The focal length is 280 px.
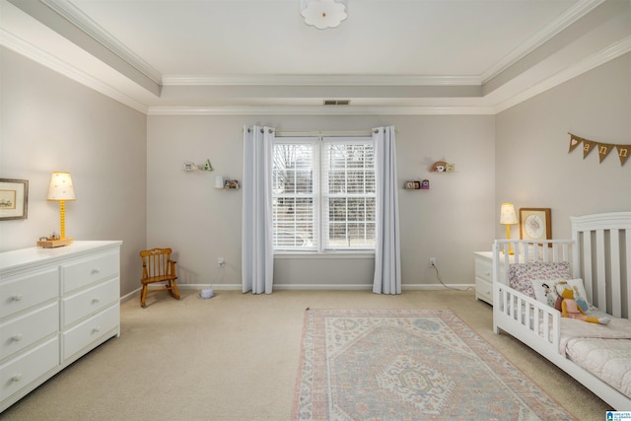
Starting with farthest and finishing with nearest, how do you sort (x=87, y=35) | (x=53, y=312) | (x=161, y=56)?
(x=161, y=56) > (x=87, y=35) > (x=53, y=312)

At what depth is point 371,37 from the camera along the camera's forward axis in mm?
2678

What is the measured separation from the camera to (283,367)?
2.17 m

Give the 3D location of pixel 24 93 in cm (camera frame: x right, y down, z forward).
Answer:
(-243, -98, 237)

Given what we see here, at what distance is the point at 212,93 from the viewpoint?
11.8 feet

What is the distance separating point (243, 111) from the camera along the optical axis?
3.96 meters

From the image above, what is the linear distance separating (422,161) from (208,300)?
11.3 ft

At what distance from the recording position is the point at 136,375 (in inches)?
81.6

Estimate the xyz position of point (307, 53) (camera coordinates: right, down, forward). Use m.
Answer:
(-0.09, -1.63, 2.95)

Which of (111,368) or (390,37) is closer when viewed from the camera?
(111,368)

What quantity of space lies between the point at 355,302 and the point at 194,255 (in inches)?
91.3

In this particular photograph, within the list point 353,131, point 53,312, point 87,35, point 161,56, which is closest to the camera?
point 53,312

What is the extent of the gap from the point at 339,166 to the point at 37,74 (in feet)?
10.6

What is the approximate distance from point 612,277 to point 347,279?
2.66m

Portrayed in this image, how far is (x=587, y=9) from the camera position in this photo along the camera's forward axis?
219 cm

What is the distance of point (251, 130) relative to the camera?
3920mm

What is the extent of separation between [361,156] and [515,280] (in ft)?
7.69

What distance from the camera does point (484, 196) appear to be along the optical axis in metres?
4.03

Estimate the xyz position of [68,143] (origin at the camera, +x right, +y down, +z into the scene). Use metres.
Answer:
(-2.44, -0.66, 2.80)

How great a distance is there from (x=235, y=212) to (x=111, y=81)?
2.02 meters

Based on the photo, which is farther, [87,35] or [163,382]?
[87,35]

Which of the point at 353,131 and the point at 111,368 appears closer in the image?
the point at 111,368

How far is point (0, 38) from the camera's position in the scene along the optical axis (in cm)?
217
